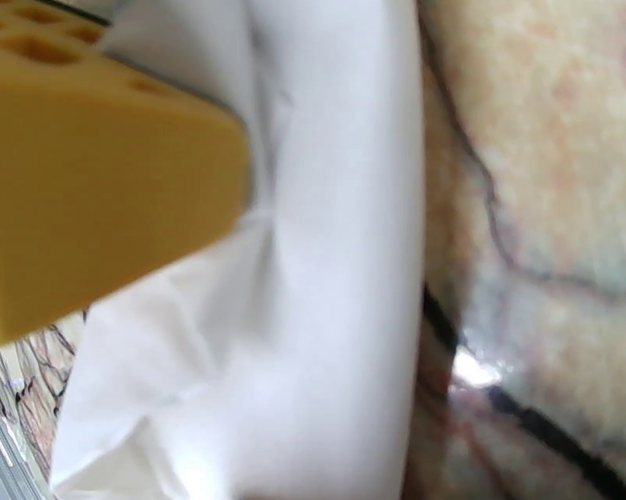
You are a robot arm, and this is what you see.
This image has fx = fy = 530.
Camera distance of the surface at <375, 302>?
around 0.07 m
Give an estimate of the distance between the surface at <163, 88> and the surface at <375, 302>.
around 0.04 m
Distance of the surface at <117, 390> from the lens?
around 0.10 m
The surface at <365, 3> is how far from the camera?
around 0.06 m
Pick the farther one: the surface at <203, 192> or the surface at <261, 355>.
the surface at <261, 355>
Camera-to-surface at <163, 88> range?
around 0.06 m
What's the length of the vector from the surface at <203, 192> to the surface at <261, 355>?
around 0.03 m
